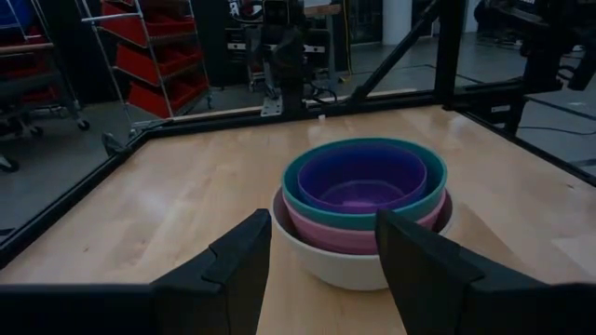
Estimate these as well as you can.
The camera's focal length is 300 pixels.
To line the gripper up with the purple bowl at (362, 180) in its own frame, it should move 6.0cm to the right and 7.2cm down.
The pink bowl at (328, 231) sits 12.8cm from the gripper's fingertips.
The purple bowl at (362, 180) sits 24.3cm from the gripper's fingertips.
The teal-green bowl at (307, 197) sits 15.8cm from the gripper's fingertips.
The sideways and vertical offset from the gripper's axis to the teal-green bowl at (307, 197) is 0.4cm to the left and 5.9cm down.
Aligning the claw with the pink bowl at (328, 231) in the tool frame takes 1.1cm to the right and 6.9cm down.
